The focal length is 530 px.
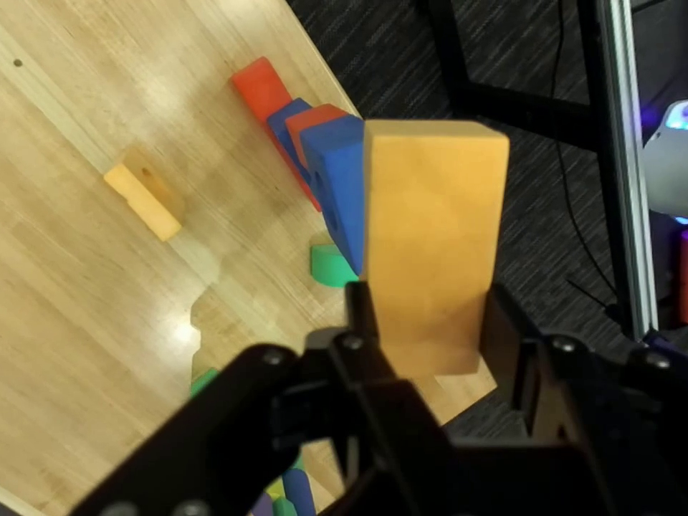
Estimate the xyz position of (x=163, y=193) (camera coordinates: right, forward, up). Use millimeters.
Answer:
(-167, 482, 60)

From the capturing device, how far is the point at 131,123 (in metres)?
0.492

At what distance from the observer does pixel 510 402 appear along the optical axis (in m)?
0.142

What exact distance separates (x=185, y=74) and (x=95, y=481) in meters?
0.498

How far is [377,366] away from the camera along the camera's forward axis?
0.114 m

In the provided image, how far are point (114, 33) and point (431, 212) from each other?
0.421 metres

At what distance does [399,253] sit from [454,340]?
0.035 metres

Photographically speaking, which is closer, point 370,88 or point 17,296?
point 17,296

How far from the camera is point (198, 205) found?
0.537m

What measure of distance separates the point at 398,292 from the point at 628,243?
76.6cm

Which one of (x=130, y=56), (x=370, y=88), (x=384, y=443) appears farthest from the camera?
(x=370, y=88)

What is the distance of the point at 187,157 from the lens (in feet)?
1.691

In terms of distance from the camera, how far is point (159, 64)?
47.6cm

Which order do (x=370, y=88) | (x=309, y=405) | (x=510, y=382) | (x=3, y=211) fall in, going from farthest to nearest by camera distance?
(x=370, y=88), (x=3, y=211), (x=510, y=382), (x=309, y=405)

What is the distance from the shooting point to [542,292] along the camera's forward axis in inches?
74.88

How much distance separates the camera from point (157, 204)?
17.79 inches

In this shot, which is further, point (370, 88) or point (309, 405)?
point (370, 88)

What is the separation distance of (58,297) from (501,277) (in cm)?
153.9

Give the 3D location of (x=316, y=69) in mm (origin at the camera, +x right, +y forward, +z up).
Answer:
(-27, 508, 183)

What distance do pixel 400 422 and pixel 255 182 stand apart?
47.3 centimetres

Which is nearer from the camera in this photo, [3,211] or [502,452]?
[502,452]

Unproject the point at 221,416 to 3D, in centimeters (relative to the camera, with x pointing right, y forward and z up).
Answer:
(-2.3, 9.6, -2.9)

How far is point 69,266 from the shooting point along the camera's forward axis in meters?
0.535
